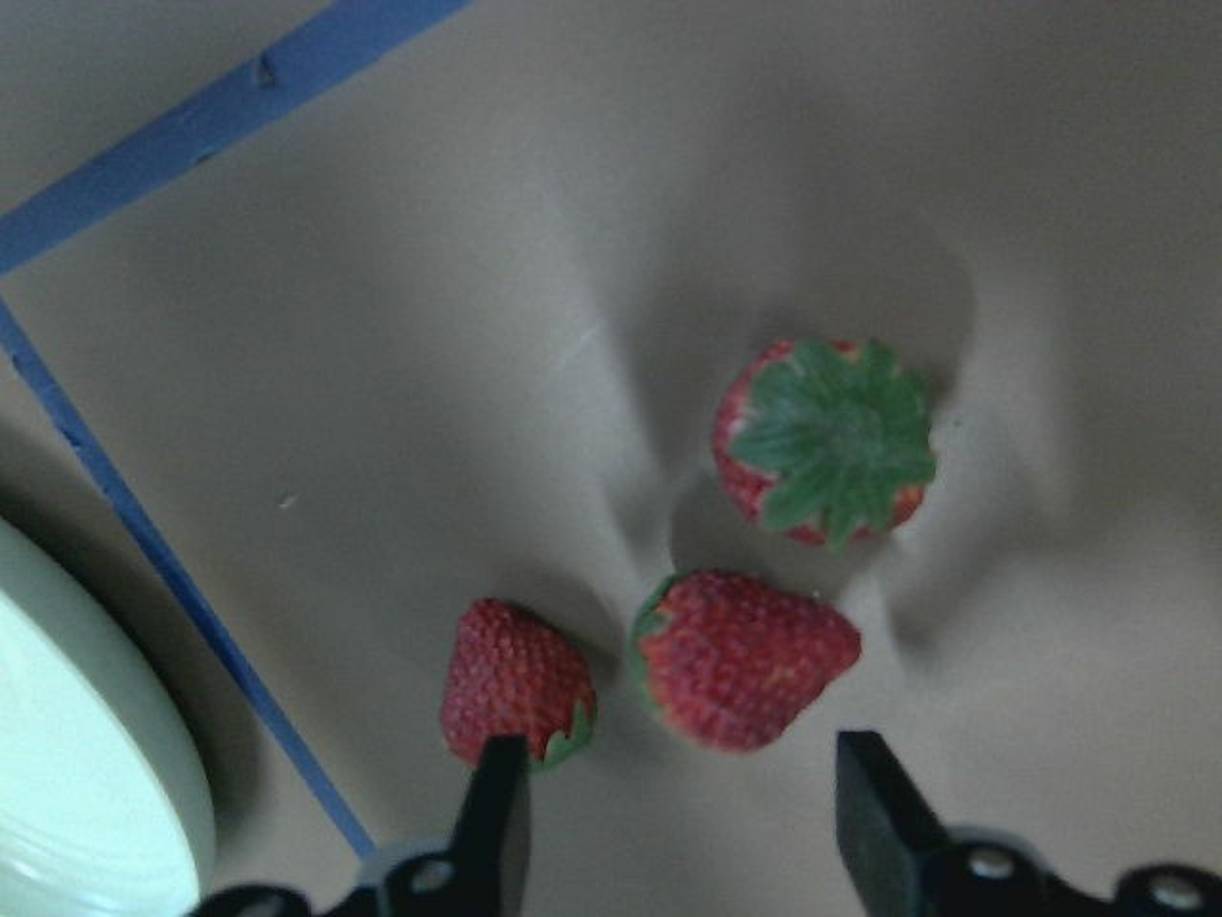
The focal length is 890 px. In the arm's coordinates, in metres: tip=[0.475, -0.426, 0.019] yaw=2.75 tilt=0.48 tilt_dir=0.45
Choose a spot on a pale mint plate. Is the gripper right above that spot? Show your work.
Pale mint plate: pixel (104, 788)
Spot straight below the gripper: (714, 689)
Gap right in the picture ≈ -0.191 m
Gap up in the picture ≈ -0.085 m
Picture right, in the arm's axes = (cos(yaw), sin(yaw)) = (cos(2.75), sin(2.75)) = (-0.924, 0.382)
Picture up, in the arm's axes = (-sin(yaw), cos(yaw)) = (-0.382, -0.924)
Move = gap right × picture right + gap up × picture up = -0.191 × (-0.924, 0.382) + (-0.085) × (-0.382, -0.924) = (0.209, 0.006) m
Target = tip + move = (0.475, -0.426) + (0.209, 0.006) = (0.684, -0.420) m
Length of the move = √(0.209² + 0.006²) = 0.209 m
Lined up (within 0.02 m)? 0.209 ≥ 0.02, so no
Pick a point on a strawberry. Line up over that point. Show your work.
Strawberry: pixel (732, 654)
Spot straight below the gripper: (714, 689)
Gap right in the picture ≈ 0.008 m
Gap up in the picture ≈ 0.030 m
Picture right, in the arm's axes = (cos(yaw), sin(yaw)) = (cos(2.75), sin(2.75)) = (-0.924, 0.382)
Picture up, in the arm's axes = (-sin(yaw), cos(yaw)) = (-0.382, -0.924)
Move = gap right × picture right + gap up × picture up = 0.008 × (-0.924, 0.382) + 0.030 × (-0.382, -0.924) = (-0.019, -0.025) m
Target = tip + move = (0.475, -0.426) + (-0.019, -0.025) = (0.456, -0.451) m
Length of the move = √((-0.019)² + (-0.025)²) = 0.031 m
Lined up already (within 0.02 m)? 0.031 ≥ 0.02, so no
